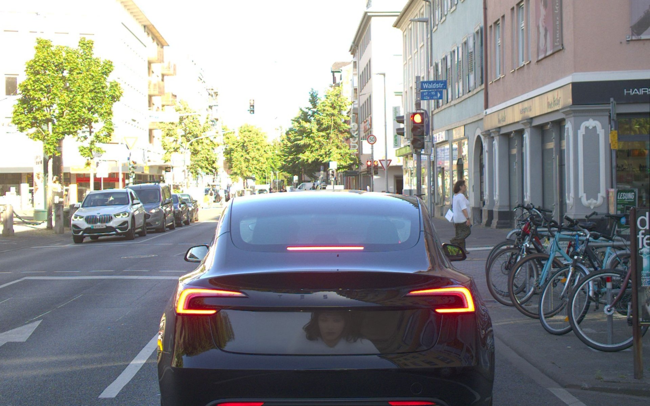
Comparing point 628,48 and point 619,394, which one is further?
point 628,48

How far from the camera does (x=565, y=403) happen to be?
7898 millimetres

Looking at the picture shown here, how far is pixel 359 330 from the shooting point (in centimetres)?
577

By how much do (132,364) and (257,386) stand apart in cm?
429

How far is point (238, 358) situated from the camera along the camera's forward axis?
5681 millimetres

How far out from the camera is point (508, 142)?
37.3 metres

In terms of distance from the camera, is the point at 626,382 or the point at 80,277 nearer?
the point at 626,382

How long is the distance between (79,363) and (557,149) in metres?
24.1

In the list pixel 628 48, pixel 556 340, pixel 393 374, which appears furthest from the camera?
pixel 628 48

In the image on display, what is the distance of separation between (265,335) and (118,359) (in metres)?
4.62

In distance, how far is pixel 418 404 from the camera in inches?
225

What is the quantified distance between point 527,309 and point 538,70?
21187 millimetres

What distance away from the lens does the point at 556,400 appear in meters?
8.09

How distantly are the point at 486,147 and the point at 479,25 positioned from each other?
4.72 metres

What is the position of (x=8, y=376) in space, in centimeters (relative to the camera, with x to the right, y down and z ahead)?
(-252, 142, 929)

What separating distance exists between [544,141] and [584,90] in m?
5.19

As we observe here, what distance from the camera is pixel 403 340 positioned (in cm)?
578

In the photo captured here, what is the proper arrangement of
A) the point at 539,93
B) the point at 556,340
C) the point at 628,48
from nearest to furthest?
the point at 556,340 → the point at 628,48 → the point at 539,93

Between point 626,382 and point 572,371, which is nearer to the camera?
point 626,382

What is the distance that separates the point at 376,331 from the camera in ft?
18.9

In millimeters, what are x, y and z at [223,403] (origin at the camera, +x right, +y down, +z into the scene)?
(-490, 1002, 5721)

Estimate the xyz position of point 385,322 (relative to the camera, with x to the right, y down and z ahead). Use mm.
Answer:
(310, 609, 5729)

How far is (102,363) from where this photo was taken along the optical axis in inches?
390
